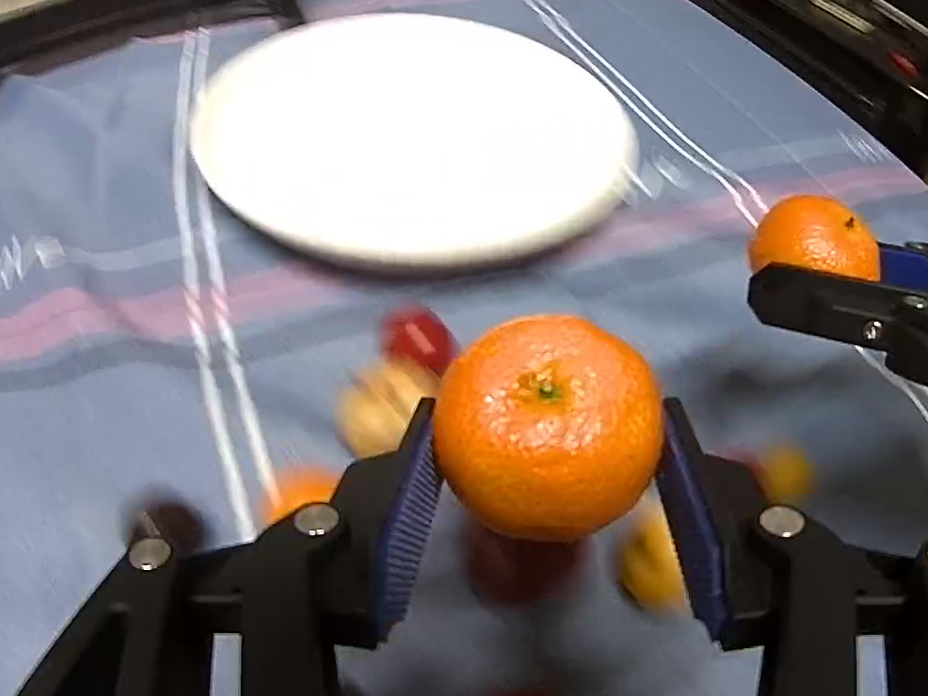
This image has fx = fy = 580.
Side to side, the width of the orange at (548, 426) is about 43 millimeters.
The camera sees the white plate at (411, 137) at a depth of 339 millimeters.
